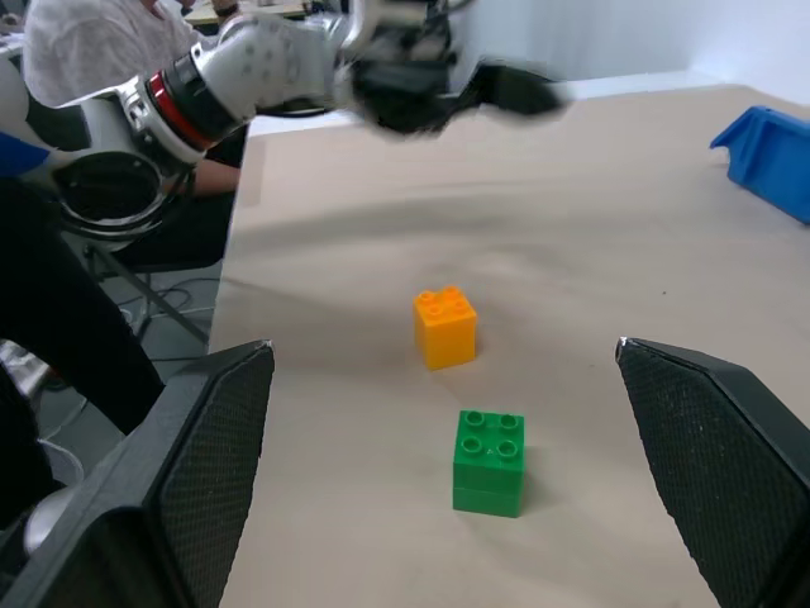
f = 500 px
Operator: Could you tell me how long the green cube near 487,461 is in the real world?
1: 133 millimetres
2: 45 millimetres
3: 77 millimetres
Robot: 2: 45 millimetres
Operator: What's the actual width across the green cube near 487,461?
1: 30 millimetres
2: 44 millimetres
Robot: 1: 30 millimetres
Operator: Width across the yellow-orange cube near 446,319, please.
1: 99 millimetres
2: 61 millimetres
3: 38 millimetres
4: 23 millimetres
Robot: 3: 38 millimetres
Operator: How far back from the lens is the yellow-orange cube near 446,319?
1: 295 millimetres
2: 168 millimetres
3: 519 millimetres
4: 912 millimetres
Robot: 1: 295 millimetres
